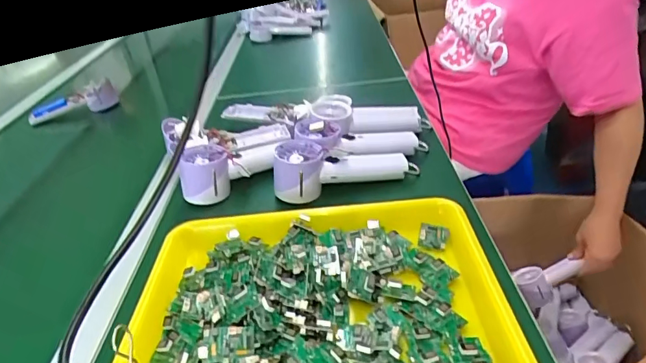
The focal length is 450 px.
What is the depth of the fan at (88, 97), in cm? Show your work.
Edge pixels: (28, 117), (118, 90)
True size ≈ 18.9 cm
Size in the image = √((118 - 28)² + (117 - 90)²) = 94 px
Depth = focal length × true size / size in the image = 450 × 18.9 / 94 = 90.5 cm
